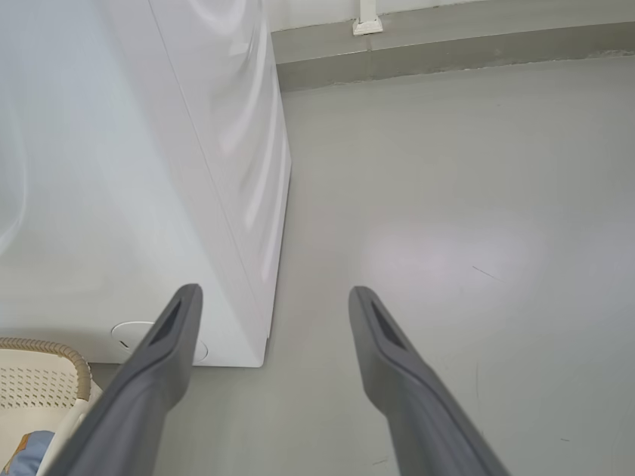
Operator: Seen from the camera, which is farther off, pixel (x=7, y=332) or pixel (x=373, y=326)?
Robot: pixel (x=7, y=332)
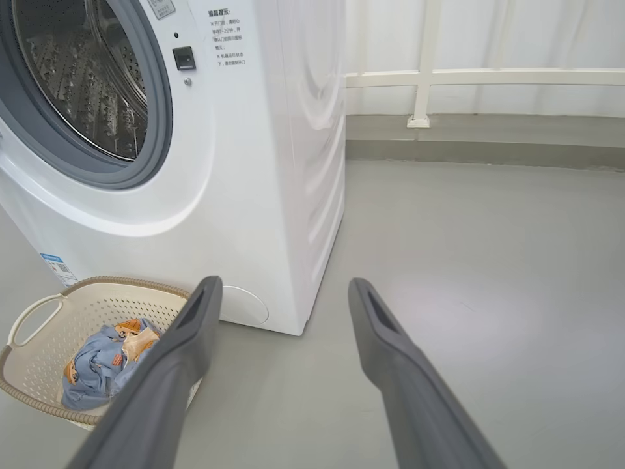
Operator: Seen from the camera, which is farther off, pixel (x=565, y=47) or pixel (x=381, y=245)?
Robot: pixel (x=565, y=47)
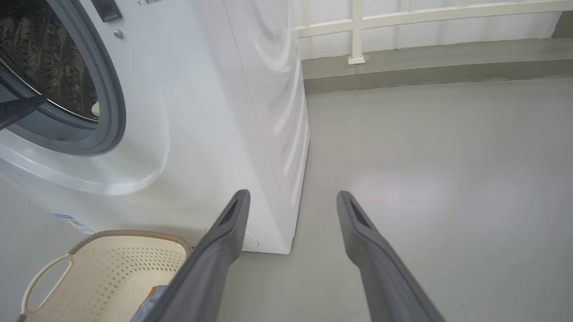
Operator: Seen from the camera, which is farther off, pixel (x=451, y=218) or pixel (x=186, y=170)?
Robot: pixel (x=451, y=218)
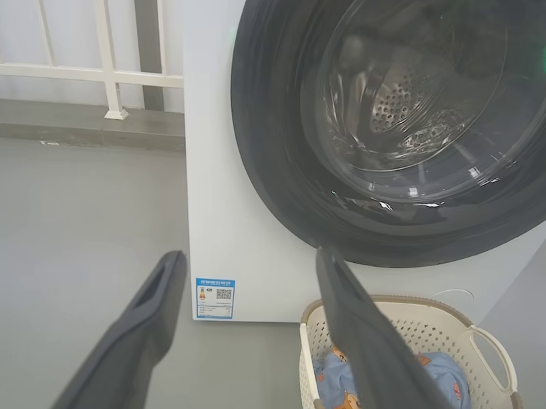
Operator: Seen from the camera, which is farther off, pixel (x=115, y=159) or pixel (x=480, y=194)?
Robot: pixel (x=115, y=159)
